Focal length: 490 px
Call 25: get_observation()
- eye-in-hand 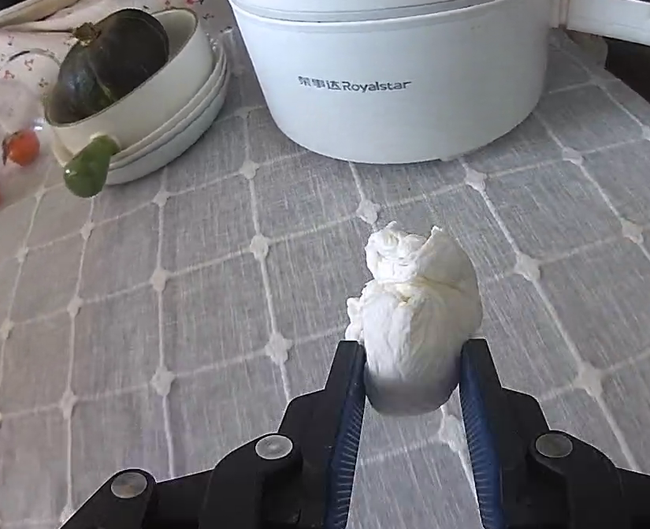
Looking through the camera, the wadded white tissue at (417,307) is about 0.109 metres away.
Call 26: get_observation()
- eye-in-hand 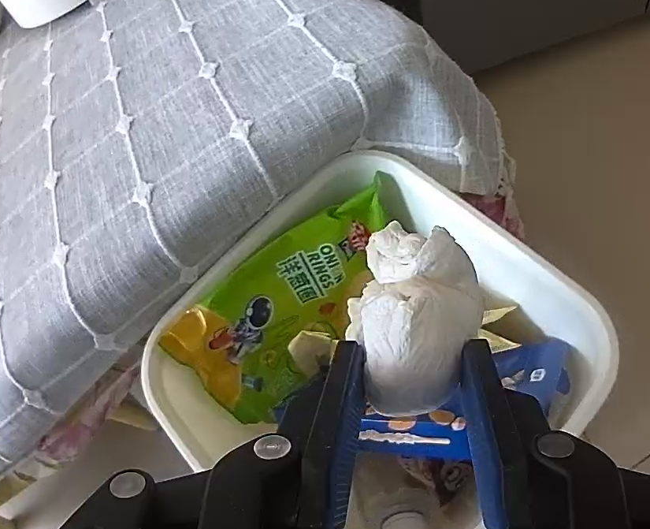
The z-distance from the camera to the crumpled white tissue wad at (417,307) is 0.112 metres.
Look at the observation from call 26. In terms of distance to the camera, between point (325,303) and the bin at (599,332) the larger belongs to point (325,303).
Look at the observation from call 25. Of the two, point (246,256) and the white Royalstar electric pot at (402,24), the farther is point (246,256).
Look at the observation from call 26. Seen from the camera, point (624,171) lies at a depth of 0.534 metres.
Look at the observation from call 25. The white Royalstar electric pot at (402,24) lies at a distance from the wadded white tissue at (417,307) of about 0.170 metres.
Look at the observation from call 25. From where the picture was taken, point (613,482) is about 0.061 metres away.
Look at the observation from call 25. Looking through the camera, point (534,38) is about 0.251 metres away.
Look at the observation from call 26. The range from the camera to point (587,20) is 0.570 metres.
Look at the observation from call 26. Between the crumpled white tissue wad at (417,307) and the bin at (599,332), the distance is 0.181 metres.
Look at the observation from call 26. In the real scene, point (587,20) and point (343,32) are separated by 0.502 metres, point to point.
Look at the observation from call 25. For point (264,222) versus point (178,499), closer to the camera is point (178,499).
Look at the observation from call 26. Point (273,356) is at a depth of 0.356 metres.
